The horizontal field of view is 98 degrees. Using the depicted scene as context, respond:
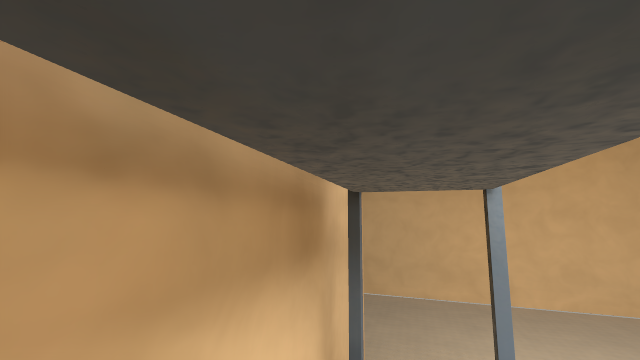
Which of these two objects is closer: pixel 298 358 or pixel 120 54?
pixel 120 54

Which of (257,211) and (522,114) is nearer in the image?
(522,114)

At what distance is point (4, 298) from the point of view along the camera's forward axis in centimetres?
32.7

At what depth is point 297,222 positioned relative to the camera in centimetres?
116.8

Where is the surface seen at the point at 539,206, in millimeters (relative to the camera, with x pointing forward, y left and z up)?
(4346, -3425, -414)

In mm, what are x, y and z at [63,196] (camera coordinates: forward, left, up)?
(386, 356, -23)

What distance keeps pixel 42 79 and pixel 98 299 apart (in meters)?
0.321

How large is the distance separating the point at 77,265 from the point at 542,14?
22.89 inches

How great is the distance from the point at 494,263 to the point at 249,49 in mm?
1330

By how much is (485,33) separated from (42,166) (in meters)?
0.515

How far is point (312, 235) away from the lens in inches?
52.58

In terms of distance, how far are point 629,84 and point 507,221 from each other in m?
5.048

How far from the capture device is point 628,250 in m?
3.951

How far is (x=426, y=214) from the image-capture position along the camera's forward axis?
15.894 ft

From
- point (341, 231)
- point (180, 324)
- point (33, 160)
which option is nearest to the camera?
point (33, 160)

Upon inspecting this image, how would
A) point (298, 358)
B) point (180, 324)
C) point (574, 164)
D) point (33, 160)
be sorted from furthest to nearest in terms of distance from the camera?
point (574, 164) > point (298, 358) > point (180, 324) > point (33, 160)

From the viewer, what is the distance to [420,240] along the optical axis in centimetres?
482.2

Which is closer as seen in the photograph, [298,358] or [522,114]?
[522,114]

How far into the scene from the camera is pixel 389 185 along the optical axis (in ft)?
3.634

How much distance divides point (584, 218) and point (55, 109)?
5.763 metres

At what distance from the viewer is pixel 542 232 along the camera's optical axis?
4292mm

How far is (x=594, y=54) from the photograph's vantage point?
21.4 centimetres

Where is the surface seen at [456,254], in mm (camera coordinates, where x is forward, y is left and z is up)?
(4622, -2265, -1236)
